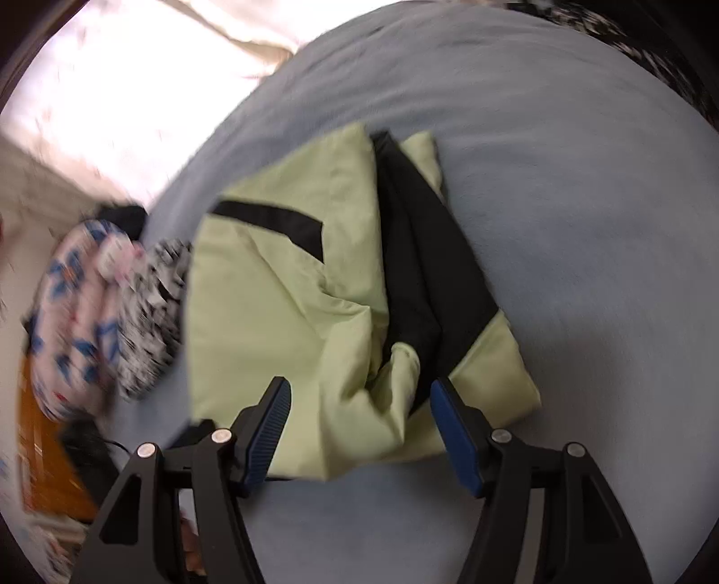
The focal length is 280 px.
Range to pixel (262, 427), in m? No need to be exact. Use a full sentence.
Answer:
In this image, the depth of pixel (262, 427) is roughly 0.08 metres.
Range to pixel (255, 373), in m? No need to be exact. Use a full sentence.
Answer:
In this image, the depth of pixel (255, 373) is roughly 0.20 metres.
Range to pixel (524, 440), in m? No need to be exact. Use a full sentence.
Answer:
In this image, the depth of pixel (524, 440) is roughly 0.12 metres.
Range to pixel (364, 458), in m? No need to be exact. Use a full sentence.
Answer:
In this image, the depth of pixel (364, 458) is roughly 0.13 metres.
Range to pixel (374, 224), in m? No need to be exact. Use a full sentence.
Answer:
In this image, the depth of pixel (374, 224) is roughly 0.17 metres.
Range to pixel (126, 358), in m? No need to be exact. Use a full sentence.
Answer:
In this image, the depth of pixel (126, 358) is roughly 0.44 metres.
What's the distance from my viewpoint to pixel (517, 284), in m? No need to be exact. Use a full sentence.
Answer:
The depth at pixel (517, 284) is 0.15 metres.
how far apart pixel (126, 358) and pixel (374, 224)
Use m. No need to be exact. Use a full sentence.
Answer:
The actual distance between pixel (126, 358) and pixel (374, 224) is close to 0.61 metres.
